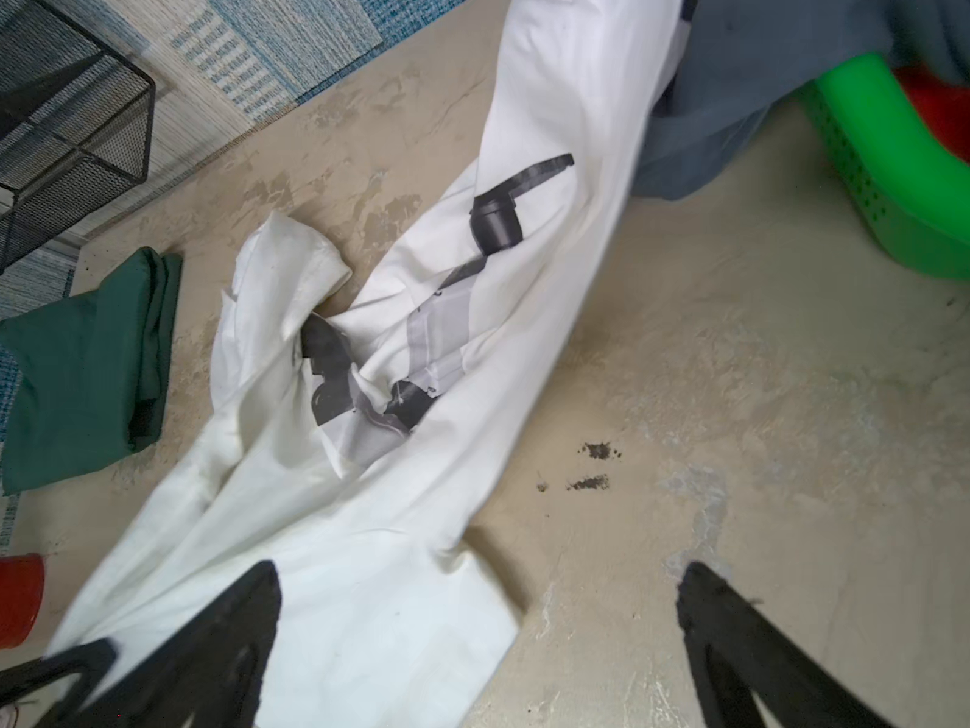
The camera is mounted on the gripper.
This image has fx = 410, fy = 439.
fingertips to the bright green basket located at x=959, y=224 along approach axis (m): 0.061
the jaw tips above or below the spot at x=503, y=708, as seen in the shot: above
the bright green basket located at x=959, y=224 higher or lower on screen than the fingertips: higher
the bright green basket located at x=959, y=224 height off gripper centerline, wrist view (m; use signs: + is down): -0.067
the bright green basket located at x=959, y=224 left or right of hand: right
